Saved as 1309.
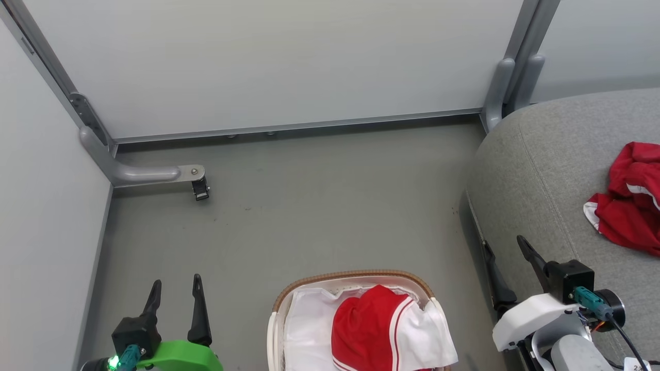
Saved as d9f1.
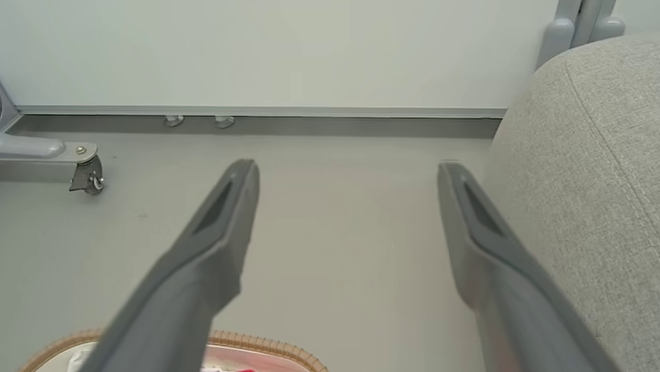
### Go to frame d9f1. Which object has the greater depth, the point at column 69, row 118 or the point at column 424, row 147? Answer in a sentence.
The point at column 69, row 118 is more distant.

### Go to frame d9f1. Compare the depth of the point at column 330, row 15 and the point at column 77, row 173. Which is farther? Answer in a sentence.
It's the point at column 77, row 173.

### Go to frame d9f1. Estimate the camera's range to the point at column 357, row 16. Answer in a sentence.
I'd say 76.5cm.

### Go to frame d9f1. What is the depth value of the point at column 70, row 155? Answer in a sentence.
Its depth is about 89.7cm.

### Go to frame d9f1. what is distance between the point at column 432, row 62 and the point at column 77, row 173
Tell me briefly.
Looks like 70.3cm.

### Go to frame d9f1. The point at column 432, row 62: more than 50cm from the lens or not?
yes

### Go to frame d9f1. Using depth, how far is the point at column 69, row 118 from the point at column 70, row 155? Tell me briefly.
roughly 31.0cm

